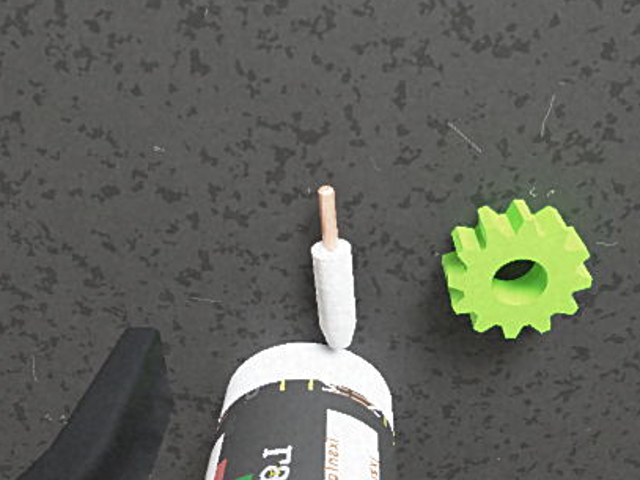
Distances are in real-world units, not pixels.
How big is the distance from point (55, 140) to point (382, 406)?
0.382 feet

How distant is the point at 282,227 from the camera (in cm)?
16.5

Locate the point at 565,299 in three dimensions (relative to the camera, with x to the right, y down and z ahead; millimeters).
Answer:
(65, 16, 160)

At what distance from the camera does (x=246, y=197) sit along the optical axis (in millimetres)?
161

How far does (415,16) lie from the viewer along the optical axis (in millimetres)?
135

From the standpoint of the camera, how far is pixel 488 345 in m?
0.184

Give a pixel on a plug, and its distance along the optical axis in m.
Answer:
(334, 277), 0.161 m

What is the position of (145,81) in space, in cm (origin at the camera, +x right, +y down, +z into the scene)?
(-4.2, -3.8, 14.6)

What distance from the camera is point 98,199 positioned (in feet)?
0.535

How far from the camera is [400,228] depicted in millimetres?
164

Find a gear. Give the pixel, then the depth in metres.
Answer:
(525, 290), 0.165 metres

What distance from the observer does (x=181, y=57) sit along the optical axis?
0.142 metres

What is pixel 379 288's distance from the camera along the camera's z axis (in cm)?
17.5

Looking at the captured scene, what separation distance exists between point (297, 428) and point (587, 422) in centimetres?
10.2

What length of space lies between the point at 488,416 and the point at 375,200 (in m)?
0.088
